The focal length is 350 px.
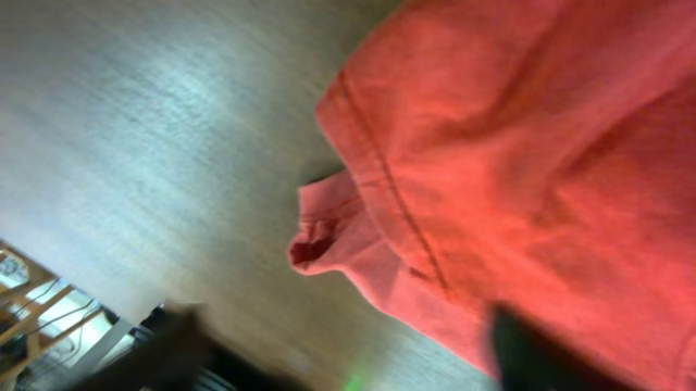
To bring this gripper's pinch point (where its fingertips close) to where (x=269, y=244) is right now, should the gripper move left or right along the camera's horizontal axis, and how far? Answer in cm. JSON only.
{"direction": "left", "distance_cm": 5.0}

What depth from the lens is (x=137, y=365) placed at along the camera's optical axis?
0.208 ft

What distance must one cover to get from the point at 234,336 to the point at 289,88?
222 millimetres

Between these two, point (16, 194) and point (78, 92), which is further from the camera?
point (16, 194)

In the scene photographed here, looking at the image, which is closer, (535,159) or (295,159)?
(535,159)

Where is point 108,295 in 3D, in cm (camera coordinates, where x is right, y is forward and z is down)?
(-22.6, 32.8, 9.4)

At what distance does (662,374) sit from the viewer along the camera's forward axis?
14.5 centimetres

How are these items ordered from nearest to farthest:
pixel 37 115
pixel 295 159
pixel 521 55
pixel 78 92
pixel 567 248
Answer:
pixel 521 55, pixel 567 248, pixel 295 159, pixel 78 92, pixel 37 115

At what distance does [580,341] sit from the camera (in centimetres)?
15.2

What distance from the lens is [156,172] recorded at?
22.3cm

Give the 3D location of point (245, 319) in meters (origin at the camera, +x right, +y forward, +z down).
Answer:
(-0.082, 0.277, 0.097)

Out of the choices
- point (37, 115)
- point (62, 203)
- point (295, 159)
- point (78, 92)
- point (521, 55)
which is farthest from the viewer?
point (62, 203)

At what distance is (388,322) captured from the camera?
0.23 metres

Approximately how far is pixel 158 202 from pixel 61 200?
10.0cm

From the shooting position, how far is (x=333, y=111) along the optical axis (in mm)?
129

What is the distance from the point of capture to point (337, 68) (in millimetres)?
155

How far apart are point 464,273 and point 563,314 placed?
0.04 metres

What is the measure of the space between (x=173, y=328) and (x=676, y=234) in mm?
148

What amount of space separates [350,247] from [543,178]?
0.09m

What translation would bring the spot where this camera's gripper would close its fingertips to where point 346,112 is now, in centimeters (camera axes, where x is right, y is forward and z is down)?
(0.0, 3.4, -6.4)

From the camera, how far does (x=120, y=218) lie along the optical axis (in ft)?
0.85

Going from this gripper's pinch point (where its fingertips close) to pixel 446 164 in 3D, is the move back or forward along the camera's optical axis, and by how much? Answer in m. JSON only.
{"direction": "forward", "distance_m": 0.037}

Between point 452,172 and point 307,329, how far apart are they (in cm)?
18.0

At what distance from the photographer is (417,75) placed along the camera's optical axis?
0.12 m

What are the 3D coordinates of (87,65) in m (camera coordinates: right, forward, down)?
(-0.148, 0.197, -0.074)

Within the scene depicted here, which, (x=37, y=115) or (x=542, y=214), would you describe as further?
(x=37, y=115)

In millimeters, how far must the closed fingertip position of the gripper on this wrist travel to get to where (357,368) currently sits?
195
